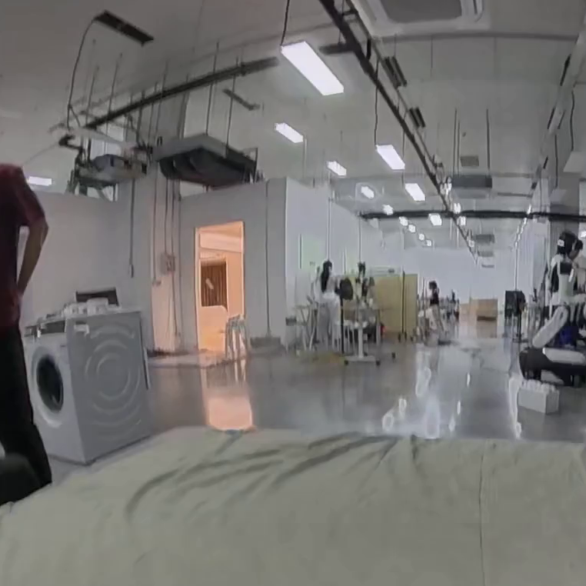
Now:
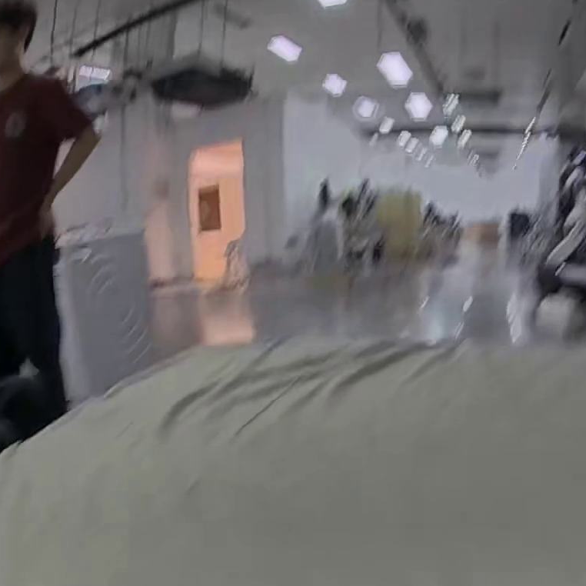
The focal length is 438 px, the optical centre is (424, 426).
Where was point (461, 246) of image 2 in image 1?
[458, 325]
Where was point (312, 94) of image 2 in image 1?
[314, 177]
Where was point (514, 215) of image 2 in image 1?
[510, 295]
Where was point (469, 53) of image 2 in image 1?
[462, 139]
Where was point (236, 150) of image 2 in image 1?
[239, 229]
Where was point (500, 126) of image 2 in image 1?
[494, 209]
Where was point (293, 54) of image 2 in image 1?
[296, 137]
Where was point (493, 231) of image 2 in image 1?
[490, 310]
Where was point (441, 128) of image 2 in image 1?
[436, 212]
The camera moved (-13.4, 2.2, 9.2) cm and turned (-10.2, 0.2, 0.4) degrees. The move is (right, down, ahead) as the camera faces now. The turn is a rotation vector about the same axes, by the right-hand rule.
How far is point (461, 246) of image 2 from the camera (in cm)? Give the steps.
In image 1: (458, 325)
Lens distortion: too large to triangulate
Estimated depth ≈ 705.0 cm
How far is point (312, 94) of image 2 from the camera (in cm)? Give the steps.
In image 1: (314, 177)
Lens distortion: too large to triangulate
Estimated depth ≈ 580.8 cm
